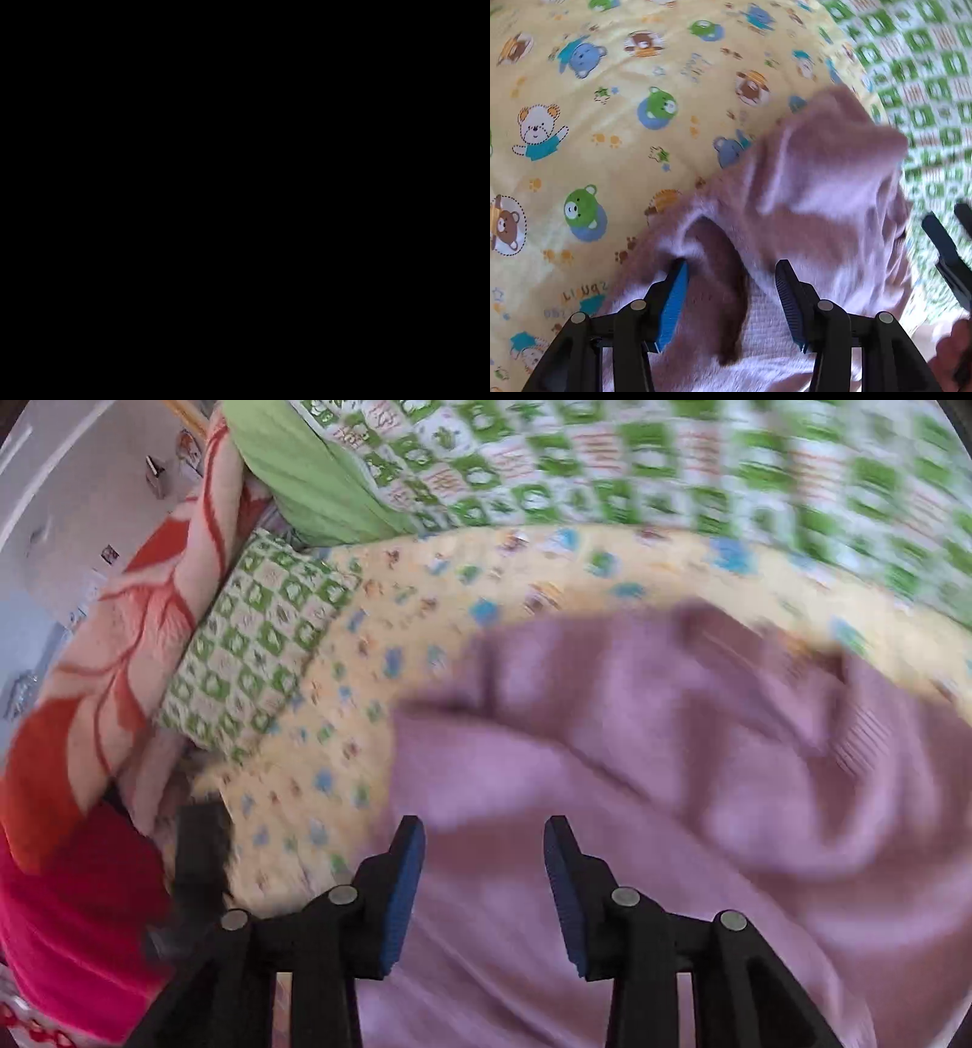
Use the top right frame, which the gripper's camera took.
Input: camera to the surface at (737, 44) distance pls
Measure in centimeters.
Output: approx. 11.8 centimeters
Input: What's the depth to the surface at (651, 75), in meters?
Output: approx. 0.091 meters
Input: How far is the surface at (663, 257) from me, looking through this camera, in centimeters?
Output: approx. 8.7 centimeters
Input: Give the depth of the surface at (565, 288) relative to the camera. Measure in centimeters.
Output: approx. 6.1 centimeters
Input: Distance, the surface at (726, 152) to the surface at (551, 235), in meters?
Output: approx. 0.093 meters
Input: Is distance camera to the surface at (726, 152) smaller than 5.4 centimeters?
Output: nope
